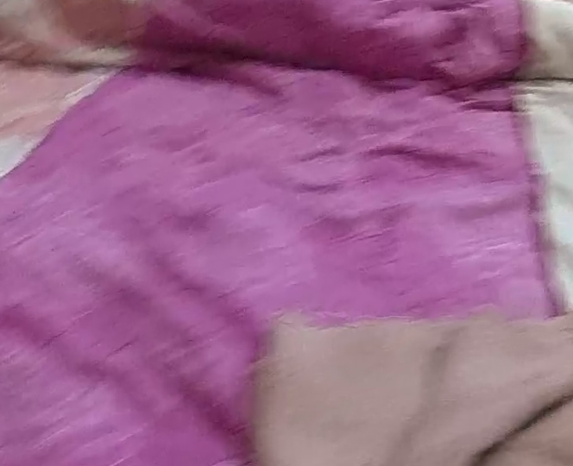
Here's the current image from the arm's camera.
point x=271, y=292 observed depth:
14.7 inches.
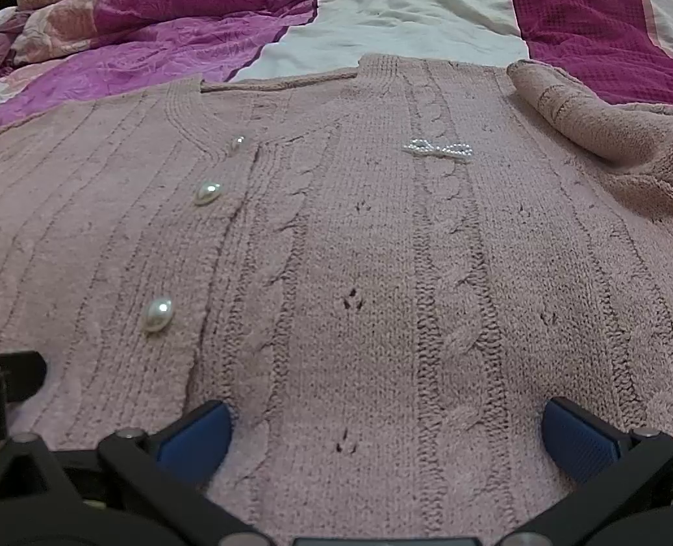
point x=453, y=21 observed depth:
20.4 inches.
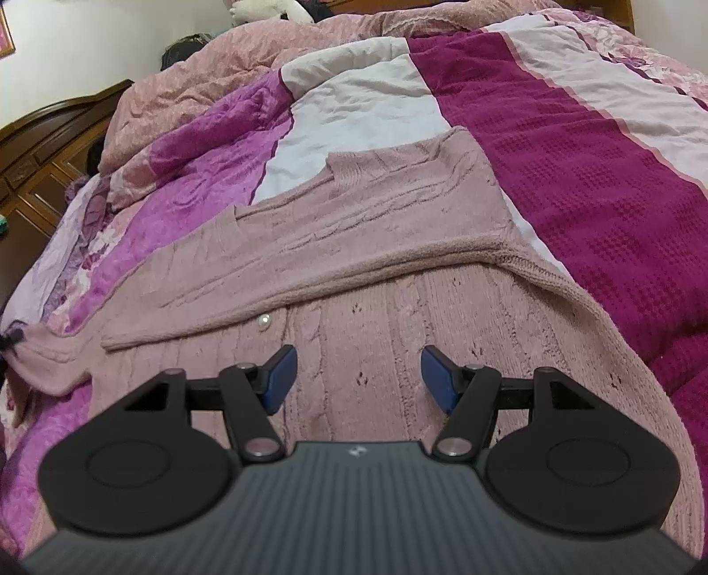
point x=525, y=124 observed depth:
12.4 inches.
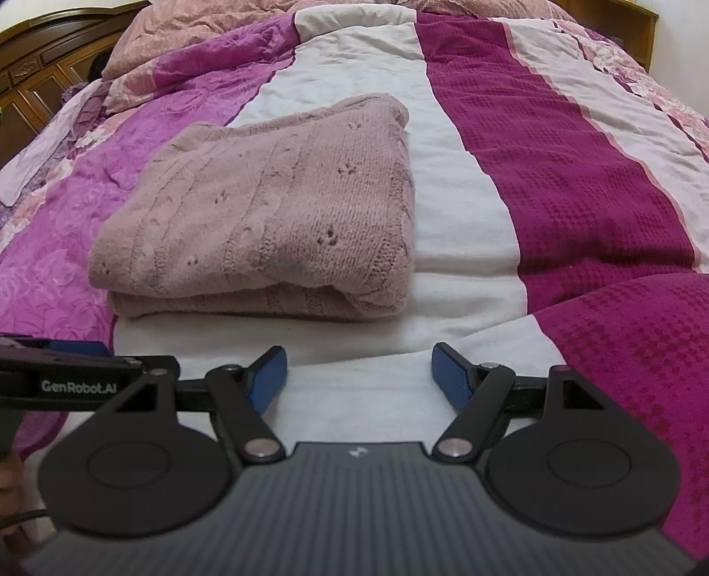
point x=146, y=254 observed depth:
6.5 inches.
